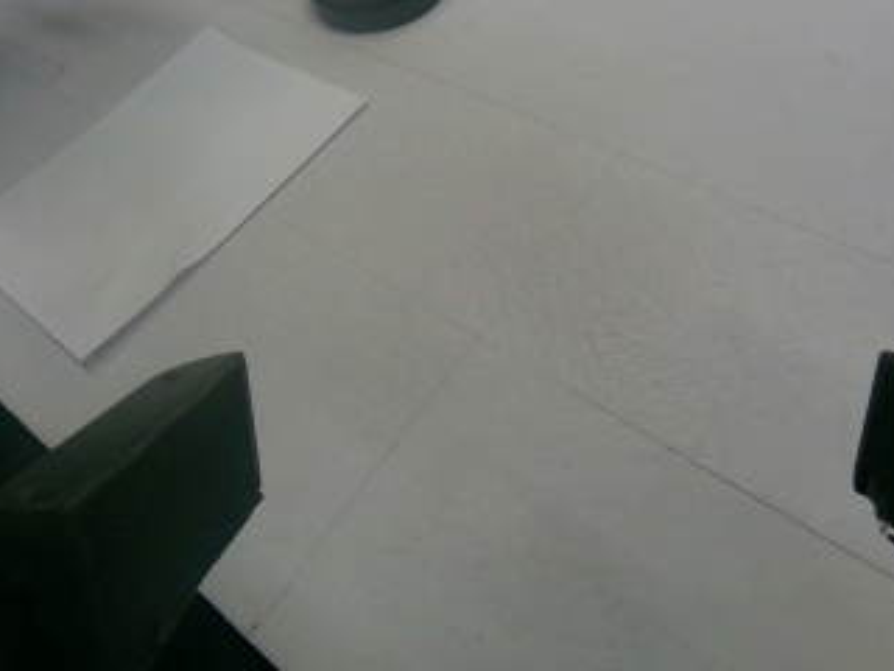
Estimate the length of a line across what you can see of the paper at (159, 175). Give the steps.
Physical size: about 14.6 cm
Edges: (15, 299), (287, 67)
Apparent size = sqrt((287 - 15)^2 + (299 - 67)^2) = 358 px
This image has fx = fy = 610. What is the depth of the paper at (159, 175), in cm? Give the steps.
Depth = focal length * physical size / apparent size = 610 * 14.6 / 358 = 24.9 cm
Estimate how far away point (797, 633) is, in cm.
14.9
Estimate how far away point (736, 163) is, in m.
0.220
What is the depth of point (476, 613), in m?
0.160
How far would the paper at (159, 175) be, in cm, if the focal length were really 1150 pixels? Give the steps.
Depth = focal length * physical size / apparent size = 1150 * 14.6 / 358 = 46.9 cm
